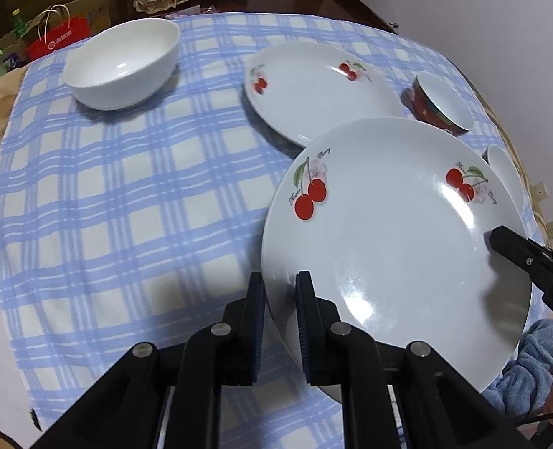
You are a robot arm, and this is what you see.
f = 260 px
Prompt: how far away is the blue checked cloth seen at [127, 200] from the camera in this shot
Roughly is fine.
Response: Around 8 inches.

Prompt: Find the depth of point [252, 147]. Roughly is fine.
Response: I'd estimate 9 inches.

Prompt: is point [173, 6] behind point [487, 126] depth-wise
Response: Yes.

